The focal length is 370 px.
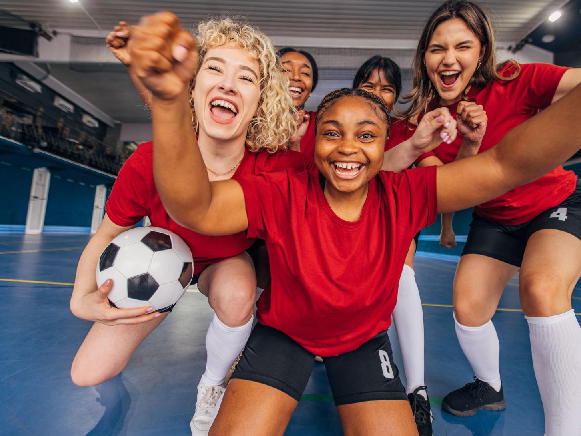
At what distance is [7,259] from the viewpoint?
19.0 ft

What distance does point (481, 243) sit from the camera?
1.70 m

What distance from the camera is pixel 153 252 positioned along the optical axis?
4.92 feet

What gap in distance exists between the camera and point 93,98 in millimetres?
17507

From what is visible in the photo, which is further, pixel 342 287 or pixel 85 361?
pixel 85 361

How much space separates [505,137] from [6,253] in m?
7.75

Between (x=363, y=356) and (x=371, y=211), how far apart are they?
0.56 m

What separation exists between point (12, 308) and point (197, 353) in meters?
1.69

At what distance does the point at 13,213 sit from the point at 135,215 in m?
15.2

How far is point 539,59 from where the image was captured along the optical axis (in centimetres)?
848

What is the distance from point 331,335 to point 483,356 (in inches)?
30.5

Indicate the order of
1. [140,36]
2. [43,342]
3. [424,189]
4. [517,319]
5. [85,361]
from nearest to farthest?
[140,36], [424,189], [85,361], [43,342], [517,319]

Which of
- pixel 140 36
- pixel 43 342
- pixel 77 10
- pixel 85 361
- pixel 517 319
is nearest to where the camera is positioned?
pixel 140 36

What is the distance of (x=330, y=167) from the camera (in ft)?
4.14

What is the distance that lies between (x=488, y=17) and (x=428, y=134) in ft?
2.92

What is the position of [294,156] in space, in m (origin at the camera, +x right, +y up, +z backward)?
(0.03, 0.30, -1.77)

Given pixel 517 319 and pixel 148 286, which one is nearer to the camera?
pixel 148 286

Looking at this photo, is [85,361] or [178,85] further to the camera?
[85,361]

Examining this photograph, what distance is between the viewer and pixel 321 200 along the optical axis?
1.34m

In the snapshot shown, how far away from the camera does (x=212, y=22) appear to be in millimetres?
1772

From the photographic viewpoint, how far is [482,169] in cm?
111

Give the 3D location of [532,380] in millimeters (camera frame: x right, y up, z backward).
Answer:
(1294, -865, -1879)

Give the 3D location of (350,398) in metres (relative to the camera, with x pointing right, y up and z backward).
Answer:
(0.22, -0.65, -1.34)
